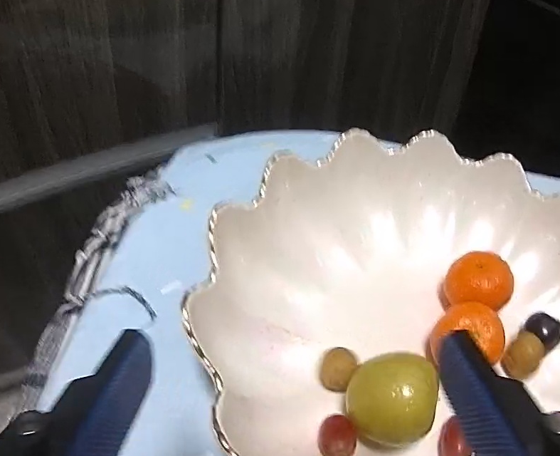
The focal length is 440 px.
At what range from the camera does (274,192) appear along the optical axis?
0.266 metres

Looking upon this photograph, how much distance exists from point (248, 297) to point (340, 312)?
0.214 ft

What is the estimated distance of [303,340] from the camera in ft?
0.814

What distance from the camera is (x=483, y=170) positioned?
11.81 inches

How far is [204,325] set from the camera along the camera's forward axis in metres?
0.193

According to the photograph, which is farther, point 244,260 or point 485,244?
point 485,244

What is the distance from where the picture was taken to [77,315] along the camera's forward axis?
24.9 cm

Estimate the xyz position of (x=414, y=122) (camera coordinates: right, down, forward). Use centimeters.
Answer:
(22.6, -17.7, 69.7)

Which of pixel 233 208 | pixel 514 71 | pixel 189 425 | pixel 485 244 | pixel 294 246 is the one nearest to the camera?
pixel 189 425

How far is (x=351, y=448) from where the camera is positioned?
0.612ft

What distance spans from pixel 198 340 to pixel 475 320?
0.483 feet

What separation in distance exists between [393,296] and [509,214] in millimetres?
109

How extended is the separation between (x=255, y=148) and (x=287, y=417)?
0.253 meters

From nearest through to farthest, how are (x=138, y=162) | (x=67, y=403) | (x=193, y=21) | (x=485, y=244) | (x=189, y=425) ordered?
(x=67, y=403)
(x=189, y=425)
(x=485, y=244)
(x=193, y=21)
(x=138, y=162)

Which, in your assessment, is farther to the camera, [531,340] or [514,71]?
[514,71]

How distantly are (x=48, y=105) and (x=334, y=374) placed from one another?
1.230 ft

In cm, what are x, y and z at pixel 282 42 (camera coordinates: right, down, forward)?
(0.1, -21.7, 48.0)

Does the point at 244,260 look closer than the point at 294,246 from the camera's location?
Yes

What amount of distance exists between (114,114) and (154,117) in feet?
0.158

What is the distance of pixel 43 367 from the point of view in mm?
222

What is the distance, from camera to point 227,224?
23.4 cm

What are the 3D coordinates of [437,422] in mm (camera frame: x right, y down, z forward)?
(87, 108, 214)

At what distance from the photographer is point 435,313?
0.887ft
